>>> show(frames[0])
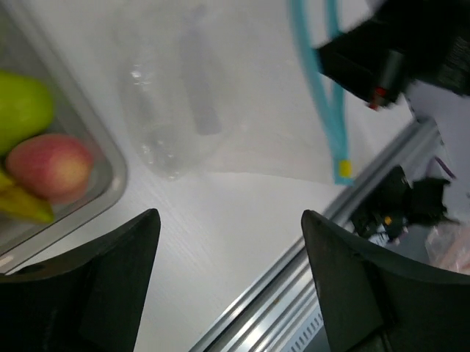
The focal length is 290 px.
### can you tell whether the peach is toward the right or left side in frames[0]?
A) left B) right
A)

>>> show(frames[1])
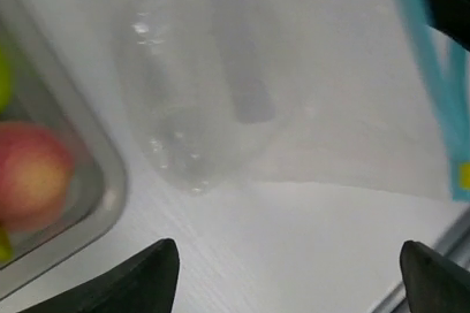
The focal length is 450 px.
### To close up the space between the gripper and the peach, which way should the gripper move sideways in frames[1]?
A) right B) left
B)

